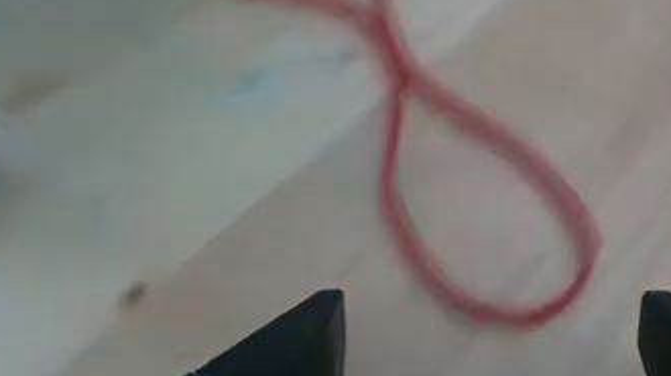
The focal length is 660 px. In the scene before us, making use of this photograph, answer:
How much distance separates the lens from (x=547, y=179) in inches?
5.15

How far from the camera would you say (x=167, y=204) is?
13.0 cm

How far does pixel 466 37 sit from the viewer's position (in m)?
0.149

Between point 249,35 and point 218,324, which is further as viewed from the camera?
point 249,35

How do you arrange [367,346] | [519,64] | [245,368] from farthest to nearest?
[519,64]
[367,346]
[245,368]

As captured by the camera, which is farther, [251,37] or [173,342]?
[251,37]

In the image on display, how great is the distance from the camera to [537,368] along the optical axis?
0.112 meters

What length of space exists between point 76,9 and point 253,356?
10.4cm

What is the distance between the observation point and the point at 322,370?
0.089 m

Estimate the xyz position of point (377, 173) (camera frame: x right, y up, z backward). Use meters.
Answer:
(0.009, 0.003, -0.132)

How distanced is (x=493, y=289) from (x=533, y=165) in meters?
0.029

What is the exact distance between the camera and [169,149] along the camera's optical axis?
135mm

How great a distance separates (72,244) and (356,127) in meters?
0.057

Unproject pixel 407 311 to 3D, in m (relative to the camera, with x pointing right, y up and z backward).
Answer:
(0.013, -0.022, -0.118)

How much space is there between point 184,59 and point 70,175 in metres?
0.033

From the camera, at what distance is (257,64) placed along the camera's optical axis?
146 mm

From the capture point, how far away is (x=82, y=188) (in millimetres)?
132
